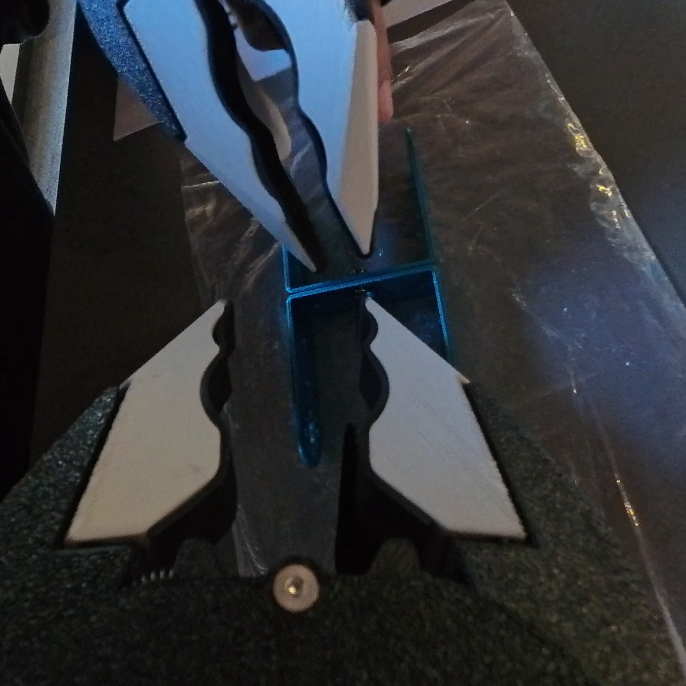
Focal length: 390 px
Input: Depth of the surface at column 317, row 247 from the viewer?
Output: 14.4 centimetres
Input: what is distance of the surface at column 246, row 129 to the camera
Output: 12.1 centimetres
Input: In this picture, how far from the camera is the surface at column 45, row 491?
Output: 6.3 centimetres
Input: distance from camera to the surface at column 96, row 63?
Output: 25.7 centimetres
